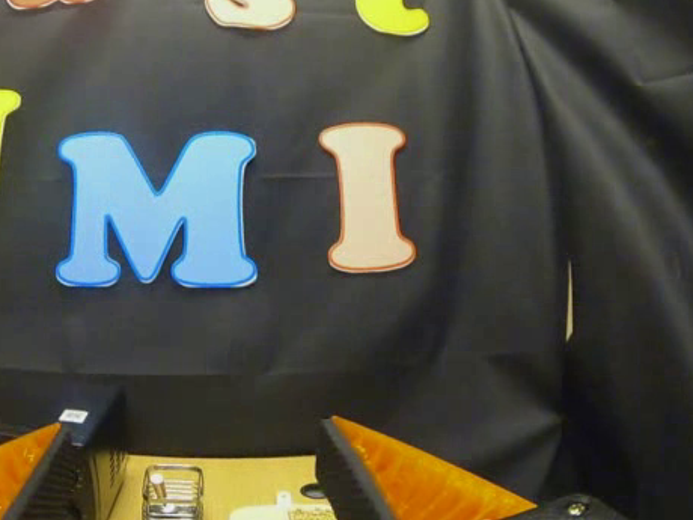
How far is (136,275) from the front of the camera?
73.1 centimetres

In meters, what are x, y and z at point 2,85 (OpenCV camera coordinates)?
(-0.611, -0.371, 0.670)

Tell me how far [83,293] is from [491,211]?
738 mm

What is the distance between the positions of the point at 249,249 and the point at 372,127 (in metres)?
0.337

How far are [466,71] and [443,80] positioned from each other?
0.211 feet

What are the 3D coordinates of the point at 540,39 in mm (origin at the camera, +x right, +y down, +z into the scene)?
(449, -489, 870)

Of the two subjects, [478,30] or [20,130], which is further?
[478,30]

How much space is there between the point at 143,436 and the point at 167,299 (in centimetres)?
27.5

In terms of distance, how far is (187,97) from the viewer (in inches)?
30.26

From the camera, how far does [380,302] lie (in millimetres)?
833

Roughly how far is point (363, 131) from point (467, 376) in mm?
527

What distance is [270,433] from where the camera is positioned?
77.4 cm

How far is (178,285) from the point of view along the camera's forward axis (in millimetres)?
750

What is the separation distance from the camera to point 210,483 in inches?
25.49

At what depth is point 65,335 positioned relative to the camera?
694 millimetres

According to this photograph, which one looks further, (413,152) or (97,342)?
(413,152)

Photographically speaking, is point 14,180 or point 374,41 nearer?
point 14,180

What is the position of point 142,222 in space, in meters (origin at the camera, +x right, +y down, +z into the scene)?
(-0.329, -0.068, 0.734)

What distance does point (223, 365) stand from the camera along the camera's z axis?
2.499ft

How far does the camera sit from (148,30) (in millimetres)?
757

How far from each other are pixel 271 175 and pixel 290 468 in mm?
550
